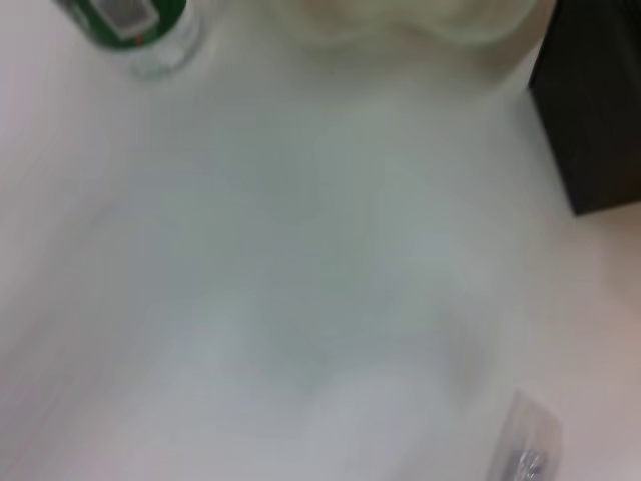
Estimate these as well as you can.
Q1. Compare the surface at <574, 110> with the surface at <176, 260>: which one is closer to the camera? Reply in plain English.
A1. The surface at <574, 110>, it seems.

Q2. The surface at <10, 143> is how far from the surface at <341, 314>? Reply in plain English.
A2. Roughly 19.4 centimeters in a straight line.

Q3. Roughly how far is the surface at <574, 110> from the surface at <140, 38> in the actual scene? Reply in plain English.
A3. It comes to 19.2 centimeters.

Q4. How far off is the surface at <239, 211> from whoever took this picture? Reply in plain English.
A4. Depth: 29.2 centimeters.

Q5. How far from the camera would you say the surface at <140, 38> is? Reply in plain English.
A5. Roughly 28.2 centimeters.

